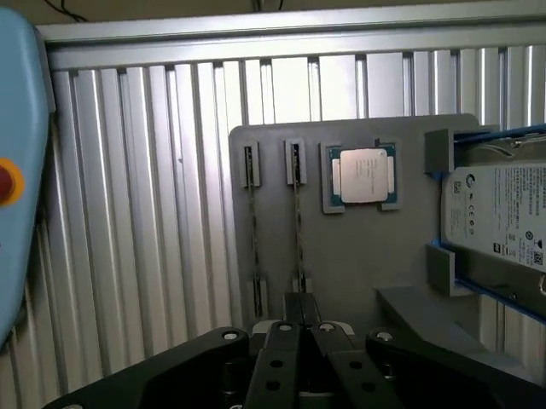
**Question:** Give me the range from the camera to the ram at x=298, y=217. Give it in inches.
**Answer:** It's 11.0 inches away.

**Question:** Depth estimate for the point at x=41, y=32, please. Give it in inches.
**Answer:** The depth is 10.6 inches.

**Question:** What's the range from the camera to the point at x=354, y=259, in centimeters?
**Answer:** The depth is 28.5 centimeters.

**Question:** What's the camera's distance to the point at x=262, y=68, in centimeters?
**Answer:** About 28.2 centimeters.

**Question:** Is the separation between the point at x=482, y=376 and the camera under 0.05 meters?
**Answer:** nope

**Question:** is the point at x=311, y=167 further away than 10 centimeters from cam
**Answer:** yep

